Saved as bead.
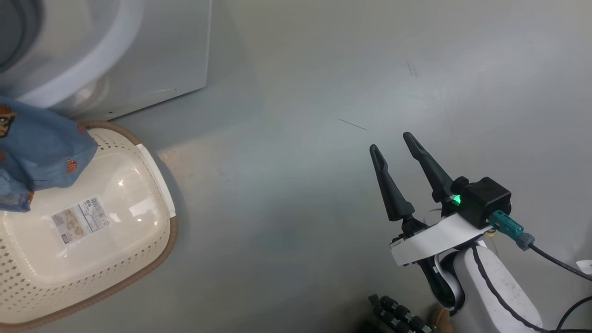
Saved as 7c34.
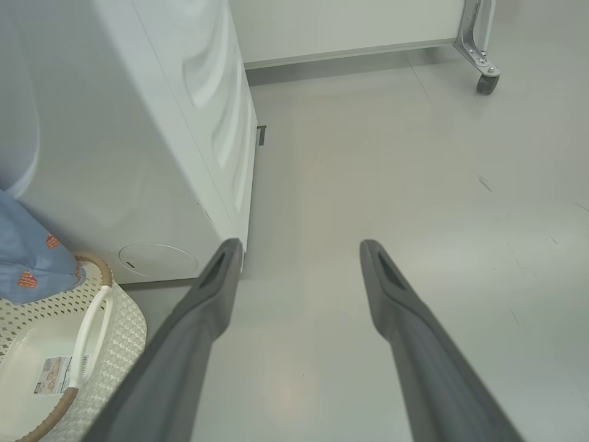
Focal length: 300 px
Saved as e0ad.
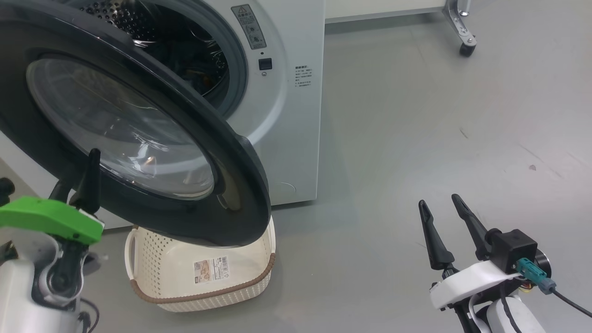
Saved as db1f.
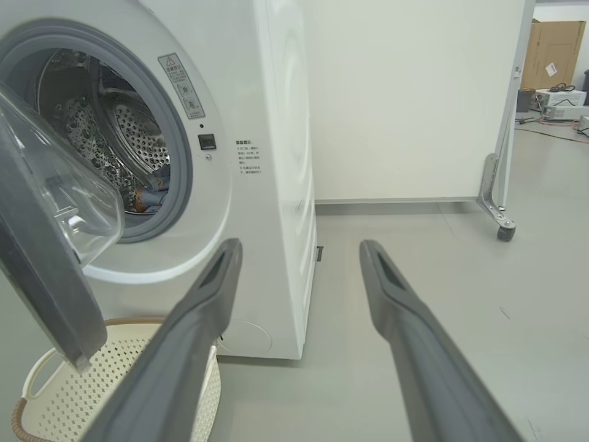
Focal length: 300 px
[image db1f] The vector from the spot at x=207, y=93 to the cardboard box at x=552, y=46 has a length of 412cm.
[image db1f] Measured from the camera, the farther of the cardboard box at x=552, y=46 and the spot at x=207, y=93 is the cardboard box at x=552, y=46.
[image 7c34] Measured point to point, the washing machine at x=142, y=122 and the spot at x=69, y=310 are 41cm apart.
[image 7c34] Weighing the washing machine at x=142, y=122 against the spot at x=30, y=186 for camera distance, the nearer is the washing machine at x=142, y=122.
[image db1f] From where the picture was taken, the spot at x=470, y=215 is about 119cm away.
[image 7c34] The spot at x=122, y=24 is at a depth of 24cm.
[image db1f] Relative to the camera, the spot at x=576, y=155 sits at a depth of 178cm.
